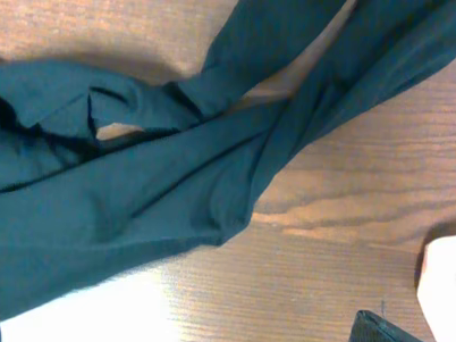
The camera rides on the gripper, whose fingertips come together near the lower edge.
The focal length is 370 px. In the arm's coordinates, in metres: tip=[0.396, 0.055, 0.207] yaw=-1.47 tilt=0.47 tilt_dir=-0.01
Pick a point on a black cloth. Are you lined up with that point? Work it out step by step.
Black cloth: pixel (17, 209)
Spot straight below the gripper: (160, 255)
Offset right in the image ≈ -0.117 m
Offset up in the image ≈ 0.037 m
Image right, in the arm's axes = (cos(yaw), sin(yaw)) = (cos(-1.47), sin(-1.47)) = (0.101, -0.995)
Image up, in the arm's axes = (-sin(yaw), cos(yaw)) = (0.995, 0.101)
Move = offset right × image right + offset up × image up = -0.117 × (0.101, -0.995) + 0.037 × (0.995, 0.101) = (0.025, 0.120) m
Target = tip + move = (0.396, 0.055) + (0.025, 0.120) = (0.421, 0.175) m
Length of the move = √(0.025² + 0.120²) = 0.123 m
Lined up (within 0.02 m)? 0.123 ≥ 0.02, so no
